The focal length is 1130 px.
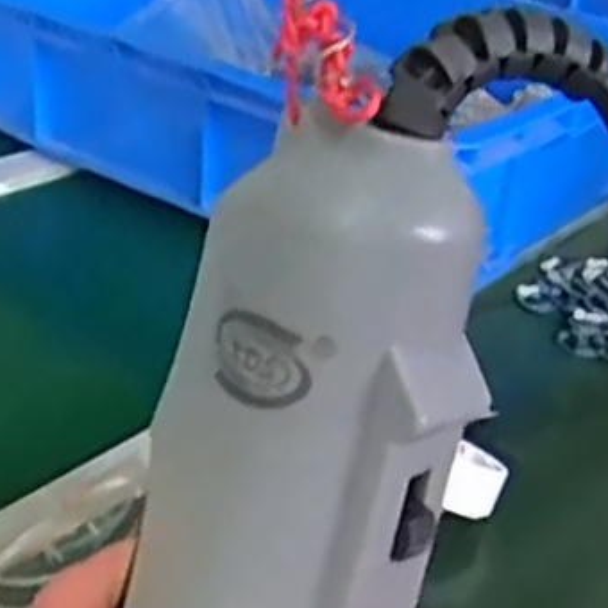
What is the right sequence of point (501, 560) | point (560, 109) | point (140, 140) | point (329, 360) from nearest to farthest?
point (329, 360) < point (501, 560) < point (560, 109) < point (140, 140)

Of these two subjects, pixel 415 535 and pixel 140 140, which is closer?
pixel 415 535

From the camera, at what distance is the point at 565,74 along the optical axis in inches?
5.84

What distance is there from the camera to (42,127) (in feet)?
2.95

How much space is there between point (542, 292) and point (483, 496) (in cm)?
24.4

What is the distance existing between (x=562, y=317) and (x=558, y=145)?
0.414 ft

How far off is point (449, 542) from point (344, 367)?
409mm

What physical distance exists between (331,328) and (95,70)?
0.71 meters

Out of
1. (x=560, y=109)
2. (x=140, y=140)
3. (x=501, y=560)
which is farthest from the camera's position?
(x=140, y=140)

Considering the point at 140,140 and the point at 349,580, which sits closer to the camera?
the point at 349,580

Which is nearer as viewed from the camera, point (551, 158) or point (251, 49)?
point (551, 158)

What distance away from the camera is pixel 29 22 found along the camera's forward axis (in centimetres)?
86.8

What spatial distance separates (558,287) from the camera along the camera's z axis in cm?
75.5

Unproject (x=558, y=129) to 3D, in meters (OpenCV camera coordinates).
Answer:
(0.173, -0.118, 0.754)

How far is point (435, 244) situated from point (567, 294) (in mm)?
621

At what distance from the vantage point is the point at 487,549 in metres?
0.53

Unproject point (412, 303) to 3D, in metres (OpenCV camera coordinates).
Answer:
(0.014, 0.000, 0.145)

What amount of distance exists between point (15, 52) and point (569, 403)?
52.1cm

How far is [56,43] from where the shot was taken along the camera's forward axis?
0.86 meters

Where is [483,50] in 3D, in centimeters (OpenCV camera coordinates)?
(2.3, -3.2, 14.3)

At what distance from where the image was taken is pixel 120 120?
33.05 inches

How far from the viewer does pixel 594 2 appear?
4.504 feet

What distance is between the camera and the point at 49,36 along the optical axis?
86.3cm
